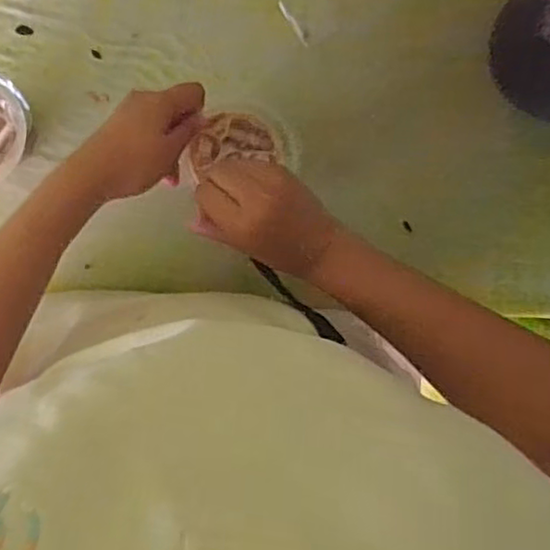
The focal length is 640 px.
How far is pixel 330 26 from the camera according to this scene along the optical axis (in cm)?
60.3

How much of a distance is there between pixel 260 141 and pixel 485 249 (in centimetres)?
28.0

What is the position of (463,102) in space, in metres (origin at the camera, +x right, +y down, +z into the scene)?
(0.175, -0.167, 0.633)

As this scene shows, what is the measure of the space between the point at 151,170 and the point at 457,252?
35.6 cm

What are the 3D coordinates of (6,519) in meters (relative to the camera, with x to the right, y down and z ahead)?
(-0.091, 0.082, 0.209)

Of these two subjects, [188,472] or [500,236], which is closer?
[188,472]

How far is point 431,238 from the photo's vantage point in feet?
2.172

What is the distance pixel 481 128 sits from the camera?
64.0 cm

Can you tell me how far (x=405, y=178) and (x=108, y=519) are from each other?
1.656 ft

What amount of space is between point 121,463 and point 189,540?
1.57 inches

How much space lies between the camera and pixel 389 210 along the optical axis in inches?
25.90

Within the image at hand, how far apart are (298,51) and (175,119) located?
209 millimetres

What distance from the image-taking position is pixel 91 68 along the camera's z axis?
1.890ft

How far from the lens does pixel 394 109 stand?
2.073ft

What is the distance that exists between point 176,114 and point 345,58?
233 millimetres

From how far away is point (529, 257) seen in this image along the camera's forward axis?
0.679 m

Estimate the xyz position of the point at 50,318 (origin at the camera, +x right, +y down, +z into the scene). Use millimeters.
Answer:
(-171, 32, 466)

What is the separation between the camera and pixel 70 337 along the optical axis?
0.424 meters

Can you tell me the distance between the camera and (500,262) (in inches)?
26.55
